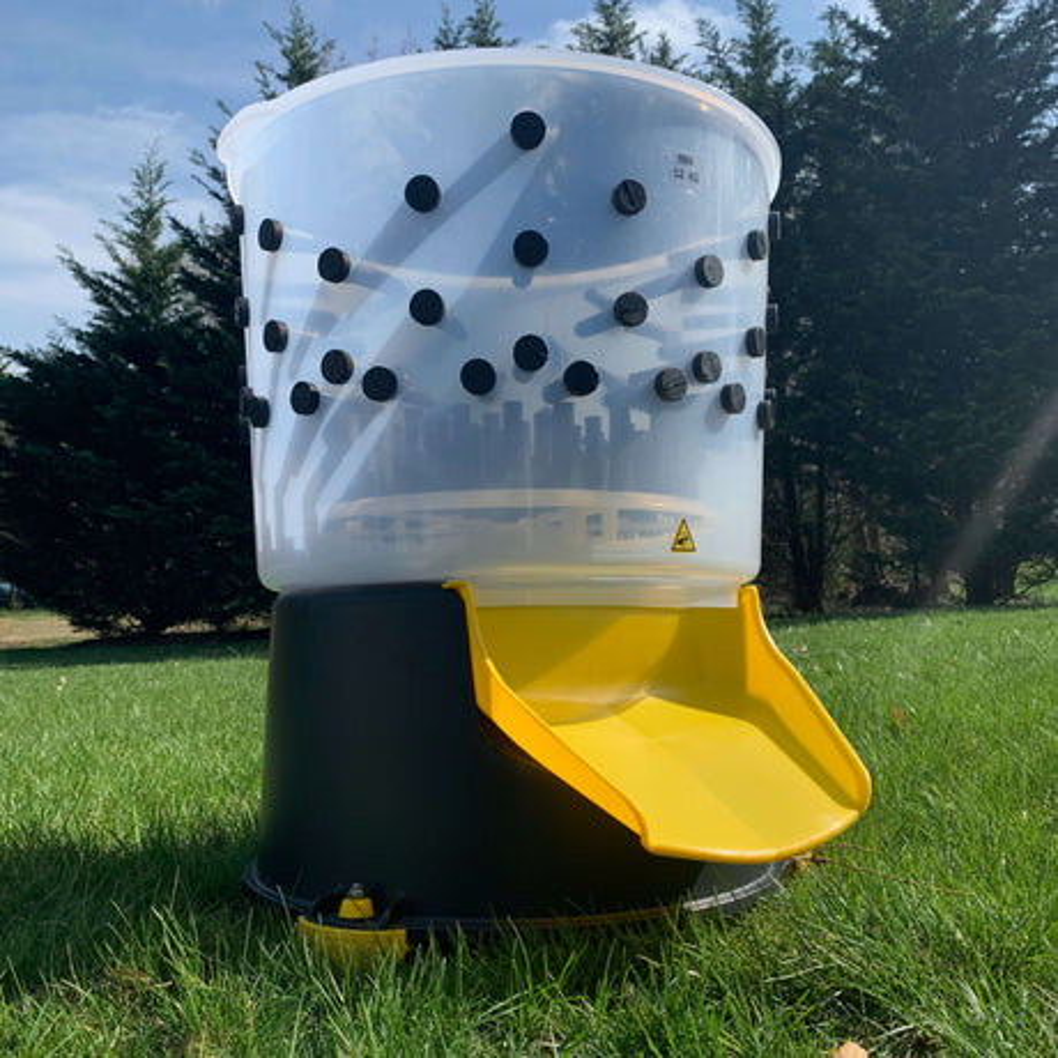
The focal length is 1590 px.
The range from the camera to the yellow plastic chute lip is 145 cm.
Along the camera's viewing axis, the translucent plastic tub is 139 cm out.
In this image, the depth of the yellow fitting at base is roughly 131 cm.
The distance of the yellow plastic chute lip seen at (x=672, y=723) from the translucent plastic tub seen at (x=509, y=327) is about 39 cm.
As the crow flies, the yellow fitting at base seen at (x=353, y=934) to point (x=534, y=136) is 70 cm.
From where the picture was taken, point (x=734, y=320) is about 152 cm away.
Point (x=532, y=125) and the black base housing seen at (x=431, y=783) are 58 cm apart.
